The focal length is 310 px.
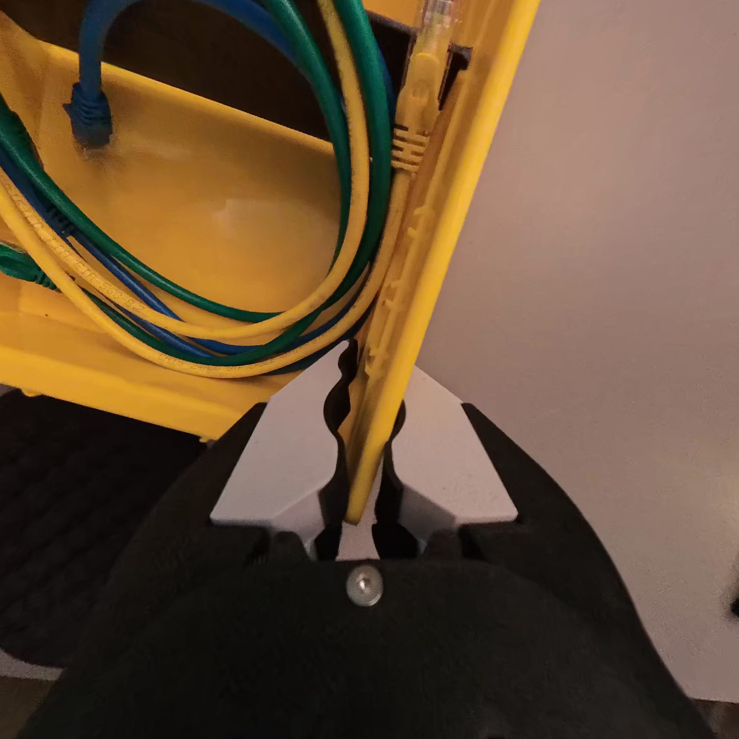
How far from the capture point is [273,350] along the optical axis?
147mm

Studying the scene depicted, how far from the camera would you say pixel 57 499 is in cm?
17.3

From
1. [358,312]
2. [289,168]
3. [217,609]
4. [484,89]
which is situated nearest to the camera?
[217,609]

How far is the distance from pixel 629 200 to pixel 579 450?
146 millimetres

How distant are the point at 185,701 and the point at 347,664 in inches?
0.81

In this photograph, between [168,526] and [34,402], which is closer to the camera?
[168,526]

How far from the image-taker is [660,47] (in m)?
0.159

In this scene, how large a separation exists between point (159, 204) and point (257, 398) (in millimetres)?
110

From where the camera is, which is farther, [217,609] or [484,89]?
[484,89]

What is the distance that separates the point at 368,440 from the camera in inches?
3.78

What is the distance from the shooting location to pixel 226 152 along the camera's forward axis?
152 mm

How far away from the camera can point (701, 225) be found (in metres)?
0.174

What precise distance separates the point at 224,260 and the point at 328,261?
55 millimetres

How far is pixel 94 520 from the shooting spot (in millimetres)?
175

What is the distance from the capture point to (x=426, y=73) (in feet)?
0.281

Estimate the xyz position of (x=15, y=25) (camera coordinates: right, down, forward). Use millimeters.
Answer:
(-147, -143, 129)

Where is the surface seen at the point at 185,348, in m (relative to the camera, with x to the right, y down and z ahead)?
(-0.091, -0.010, 0.153)
